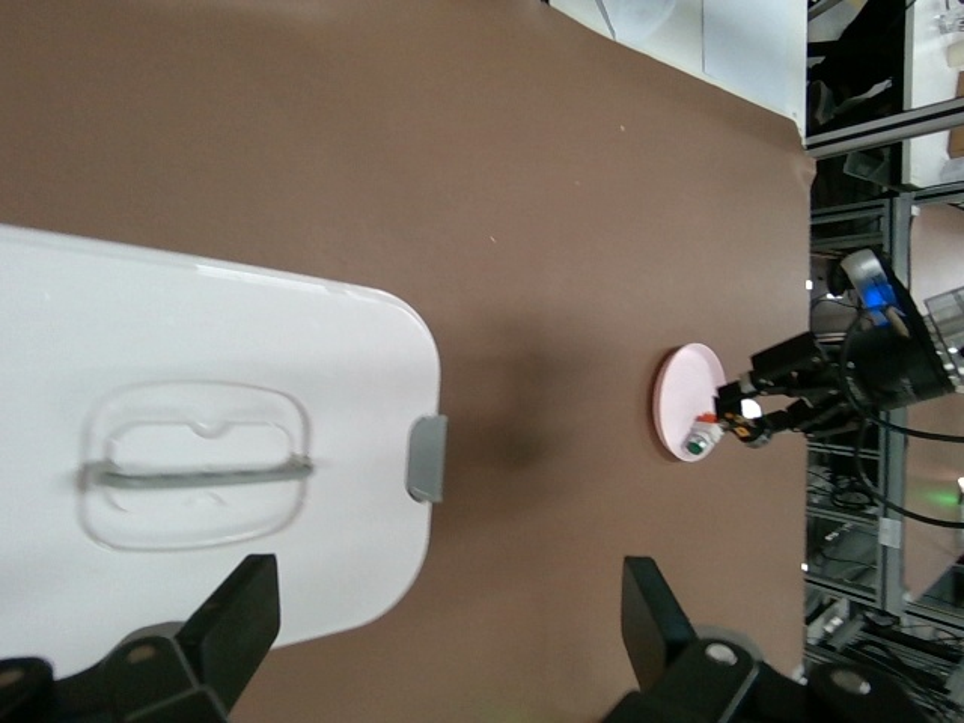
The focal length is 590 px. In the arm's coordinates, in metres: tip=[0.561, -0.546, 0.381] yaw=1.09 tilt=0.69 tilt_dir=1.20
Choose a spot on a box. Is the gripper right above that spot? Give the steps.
Box: pixel (198, 452)
Where the gripper would land: (224, 474)
Offset right in the image ≈ -0.013 m
Offset up in the image ≈ 0.015 m
Image right, in the arm's axes = (cos(yaw), sin(yaw)) = (cos(1.09), sin(1.09)) = (0.462, 0.887)
Image up, in the arm's axes = (-sin(yaw), cos(yaw)) = (-0.887, 0.462)
Move = offset right · image right + offset up · image up = -0.013 · (0.462, 0.887) + 0.015 · (-0.887, 0.462) = (-0.019, -0.005) m
New position = tip + move = (0.561, -0.546) + (-0.019, -0.005) = (0.542, -0.551) m
Distance to move = √((-0.019)² + (-0.005)²) = 0.01965 m
Lined up (within 0.02 m)? 0.01965 < 0.02, so yes
